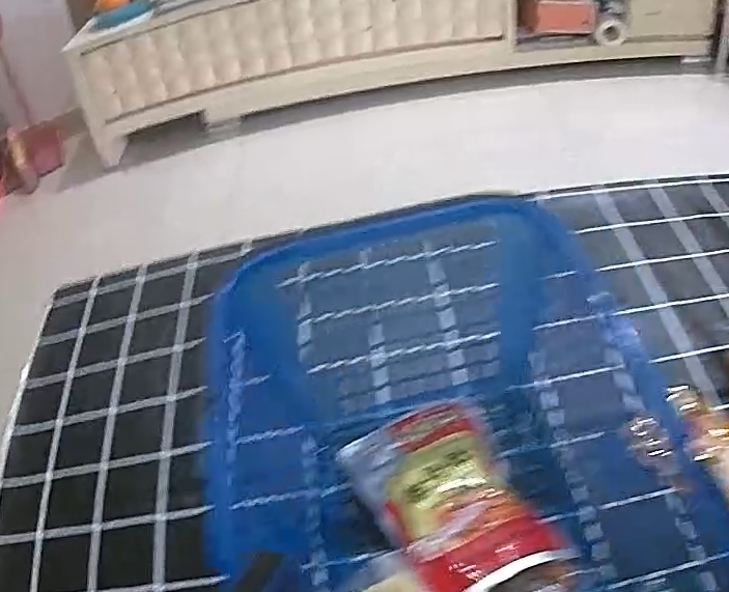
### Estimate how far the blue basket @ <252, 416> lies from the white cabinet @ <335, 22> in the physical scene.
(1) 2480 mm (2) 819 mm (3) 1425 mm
3

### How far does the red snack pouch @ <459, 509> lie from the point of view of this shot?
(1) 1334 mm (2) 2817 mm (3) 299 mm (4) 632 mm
3

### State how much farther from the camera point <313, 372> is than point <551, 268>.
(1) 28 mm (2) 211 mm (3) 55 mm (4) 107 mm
3

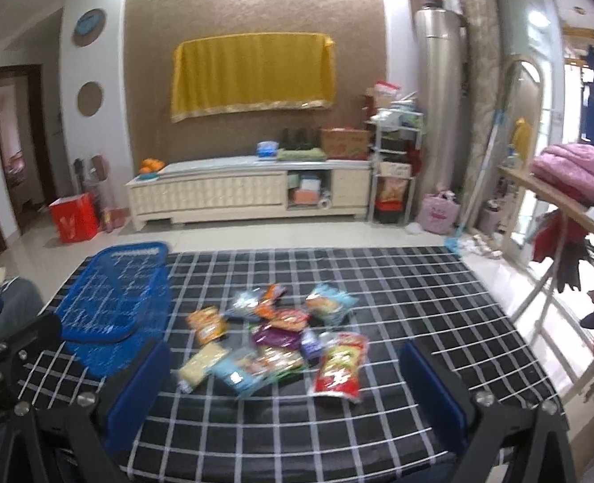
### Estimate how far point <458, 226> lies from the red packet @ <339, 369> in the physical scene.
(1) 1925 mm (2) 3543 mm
1

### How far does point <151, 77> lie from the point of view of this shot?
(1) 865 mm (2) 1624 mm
2

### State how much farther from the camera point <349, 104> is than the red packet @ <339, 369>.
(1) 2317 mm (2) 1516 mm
2

